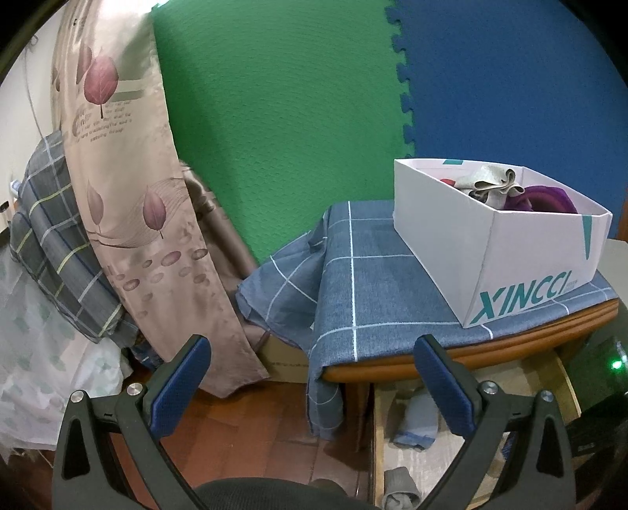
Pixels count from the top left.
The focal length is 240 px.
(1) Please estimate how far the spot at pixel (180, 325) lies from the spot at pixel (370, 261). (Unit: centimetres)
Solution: The straight-line distance between the spot at pixel (180, 325) and the spot at pixel (370, 261) is 46.3 cm.
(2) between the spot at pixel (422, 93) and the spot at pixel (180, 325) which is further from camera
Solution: Checking the spot at pixel (422, 93) against the spot at pixel (180, 325), the farther from the camera turns out to be the spot at pixel (180, 325).
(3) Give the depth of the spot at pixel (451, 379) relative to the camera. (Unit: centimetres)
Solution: In this image, the depth of the spot at pixel (451, 379) is roughly 7.0 cm.
